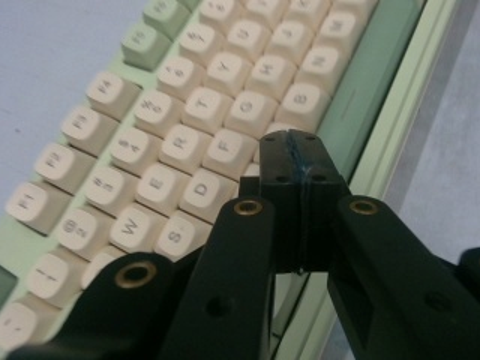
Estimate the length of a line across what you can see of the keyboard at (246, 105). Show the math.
Physical size ≈ 19.6 cm
Opposite edges: (6, 209), (447, 20)
Apparent size = √((447 − 6)² + (209 − 20)²) = 480 px
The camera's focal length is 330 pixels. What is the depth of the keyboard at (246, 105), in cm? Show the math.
Distance from the camera = focal length × physical size ÷ apparent size = 330 × 19.6 ÷ 480 = 13.5 cm
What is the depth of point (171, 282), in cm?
6.1
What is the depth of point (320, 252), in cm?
8.7
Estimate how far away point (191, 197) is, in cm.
12.0
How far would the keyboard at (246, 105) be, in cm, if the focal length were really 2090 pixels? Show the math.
Distance from the camera = focal length × physical size ÷ apparent size = 2090 × 19.6 ÷ 480 = 85.3 cm
